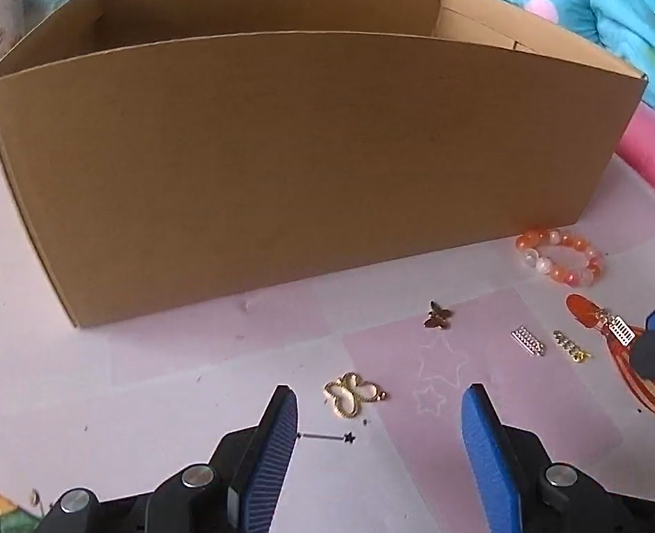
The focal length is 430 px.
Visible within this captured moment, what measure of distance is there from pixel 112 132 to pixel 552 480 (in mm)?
143

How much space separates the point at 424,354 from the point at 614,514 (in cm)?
11.4

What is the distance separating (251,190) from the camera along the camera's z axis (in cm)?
14.8

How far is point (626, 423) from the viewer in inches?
5.77

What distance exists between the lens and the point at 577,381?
6.43 inches

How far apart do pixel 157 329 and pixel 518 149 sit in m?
0.177

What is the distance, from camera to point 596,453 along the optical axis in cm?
13.7

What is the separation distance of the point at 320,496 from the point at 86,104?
141mm

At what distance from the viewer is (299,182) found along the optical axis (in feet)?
0.501

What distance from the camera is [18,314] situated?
0.162 m

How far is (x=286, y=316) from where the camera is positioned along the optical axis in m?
0.179

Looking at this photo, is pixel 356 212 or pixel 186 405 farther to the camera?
pixel 356 212

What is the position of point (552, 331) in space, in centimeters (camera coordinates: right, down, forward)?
(10.8, 3.1, 18.4)

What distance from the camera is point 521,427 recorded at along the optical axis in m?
0.147

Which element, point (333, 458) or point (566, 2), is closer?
point (333, 458)

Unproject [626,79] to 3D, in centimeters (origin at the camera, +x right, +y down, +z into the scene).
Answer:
(14.8, -10.0, 16.4)

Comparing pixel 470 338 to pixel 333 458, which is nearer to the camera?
pixel 333 458
